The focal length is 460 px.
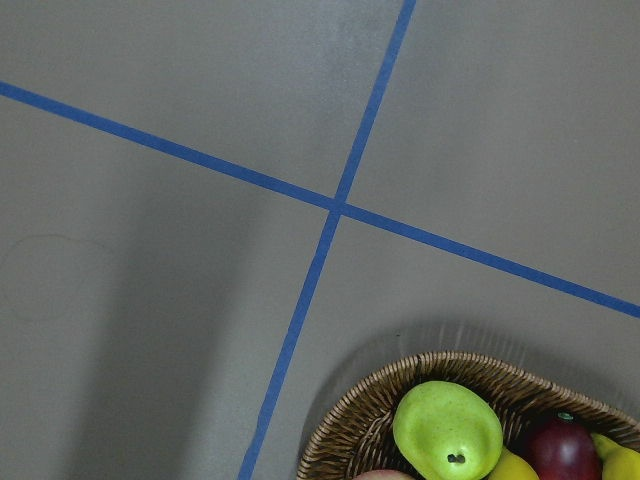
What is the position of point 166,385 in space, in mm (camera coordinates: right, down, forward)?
(-120, 115, 361)

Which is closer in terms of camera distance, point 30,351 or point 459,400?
point 459,400

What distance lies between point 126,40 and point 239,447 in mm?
336

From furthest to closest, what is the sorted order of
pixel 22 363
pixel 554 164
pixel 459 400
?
pixel 554 164 → pixel 22 363 → pixel 459 400

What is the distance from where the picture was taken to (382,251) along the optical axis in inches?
14.92

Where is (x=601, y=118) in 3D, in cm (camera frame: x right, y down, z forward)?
(24.4, -10.4, 39.9)

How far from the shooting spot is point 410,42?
38.6 cm

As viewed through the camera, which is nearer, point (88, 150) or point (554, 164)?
point (88, 150)

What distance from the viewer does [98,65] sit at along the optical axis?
1.194 ft

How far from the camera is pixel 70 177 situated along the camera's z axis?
360 millimetres

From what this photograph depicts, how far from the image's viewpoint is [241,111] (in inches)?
14.67

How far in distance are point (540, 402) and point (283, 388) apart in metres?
0.199

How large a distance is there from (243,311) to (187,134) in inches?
5.84

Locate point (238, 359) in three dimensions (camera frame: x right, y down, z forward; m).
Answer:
(-0.065, 0.096, 0.367)

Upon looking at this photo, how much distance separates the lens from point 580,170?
396 mm

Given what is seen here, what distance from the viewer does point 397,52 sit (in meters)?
0.385

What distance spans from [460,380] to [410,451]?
74mm

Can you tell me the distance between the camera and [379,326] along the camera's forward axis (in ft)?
1.236

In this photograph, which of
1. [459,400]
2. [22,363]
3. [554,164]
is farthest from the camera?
[554,164]

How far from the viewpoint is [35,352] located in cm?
35.4

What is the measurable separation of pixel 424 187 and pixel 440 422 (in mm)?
182

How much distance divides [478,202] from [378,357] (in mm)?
154
